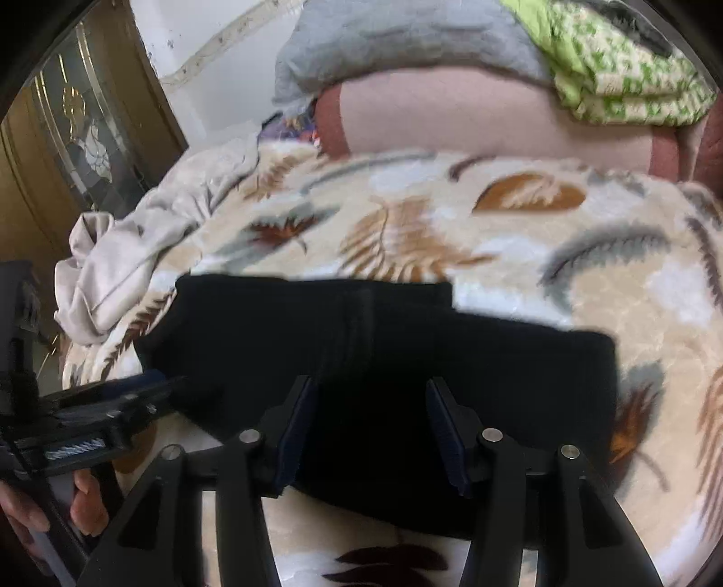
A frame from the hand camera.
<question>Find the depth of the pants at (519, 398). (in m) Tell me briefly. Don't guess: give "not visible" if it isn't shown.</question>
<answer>0.132 m, roughly.</answer>
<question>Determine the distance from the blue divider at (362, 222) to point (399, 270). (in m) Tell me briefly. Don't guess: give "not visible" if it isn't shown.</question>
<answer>not visible</answer>
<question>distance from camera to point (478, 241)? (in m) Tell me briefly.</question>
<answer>I'd say 0.237 m.</answer>
